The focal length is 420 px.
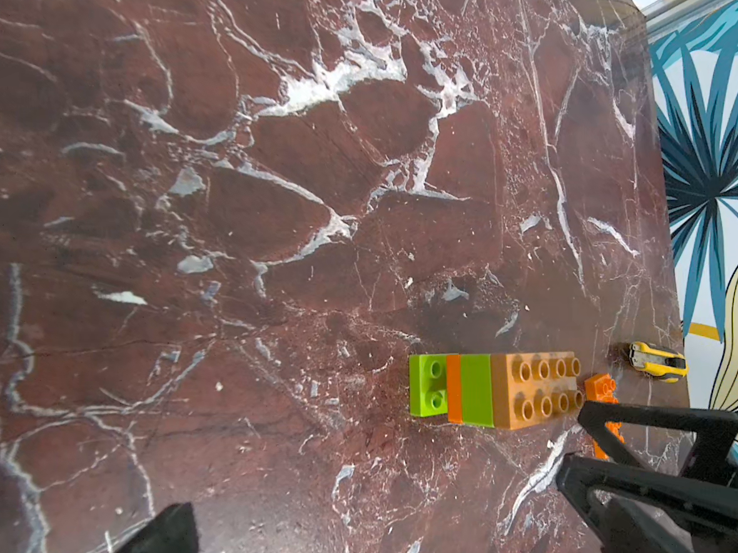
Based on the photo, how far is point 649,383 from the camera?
0.45 meters

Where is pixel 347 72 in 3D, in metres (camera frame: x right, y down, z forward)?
(-0.011, -0.107, 0.238)

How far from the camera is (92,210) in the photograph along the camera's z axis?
0.520 feet

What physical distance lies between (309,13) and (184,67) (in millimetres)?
79

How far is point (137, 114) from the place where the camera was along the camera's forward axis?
17.1cm

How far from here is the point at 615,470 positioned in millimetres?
168

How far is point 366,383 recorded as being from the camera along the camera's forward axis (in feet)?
0.72

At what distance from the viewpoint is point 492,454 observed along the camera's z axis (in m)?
0.28

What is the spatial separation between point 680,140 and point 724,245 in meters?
0.16

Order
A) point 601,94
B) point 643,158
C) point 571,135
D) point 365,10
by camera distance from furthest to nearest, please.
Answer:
point 643,158 → point 601,94 → point 571,135 → point 365,10

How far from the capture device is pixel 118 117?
0.17 m

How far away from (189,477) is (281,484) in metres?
0.04

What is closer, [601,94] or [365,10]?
[365,10]

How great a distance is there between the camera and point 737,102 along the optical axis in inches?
21.61

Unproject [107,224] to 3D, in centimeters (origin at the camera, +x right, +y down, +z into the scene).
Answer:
(-9.4, -1.8, 16.1)

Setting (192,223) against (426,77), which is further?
(426,77)

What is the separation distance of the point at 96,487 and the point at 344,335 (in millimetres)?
112

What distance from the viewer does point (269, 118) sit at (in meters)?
0.21

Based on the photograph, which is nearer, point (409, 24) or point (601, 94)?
point (409, 24)

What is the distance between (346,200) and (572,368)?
146 mm

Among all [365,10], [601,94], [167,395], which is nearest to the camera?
[167,395]

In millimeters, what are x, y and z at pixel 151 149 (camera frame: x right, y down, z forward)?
(-85, -47, 173)

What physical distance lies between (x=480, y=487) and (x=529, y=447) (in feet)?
0.20
